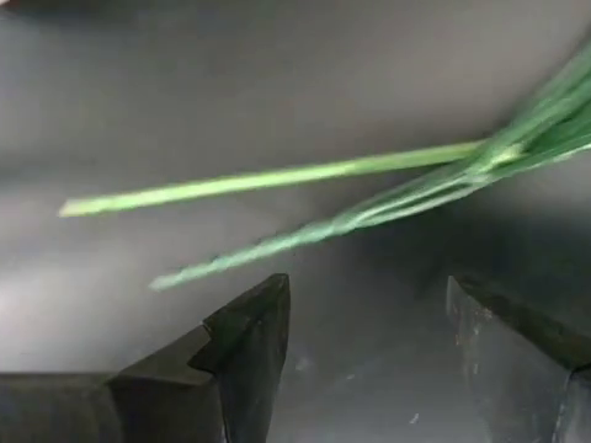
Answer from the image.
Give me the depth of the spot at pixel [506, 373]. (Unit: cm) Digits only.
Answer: 7.2
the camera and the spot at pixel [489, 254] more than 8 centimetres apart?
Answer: Yes
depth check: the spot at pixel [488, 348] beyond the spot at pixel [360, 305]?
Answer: No
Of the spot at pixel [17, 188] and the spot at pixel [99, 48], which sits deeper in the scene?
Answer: spot at pixel [17, 188]
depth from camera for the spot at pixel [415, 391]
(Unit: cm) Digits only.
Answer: 13.1
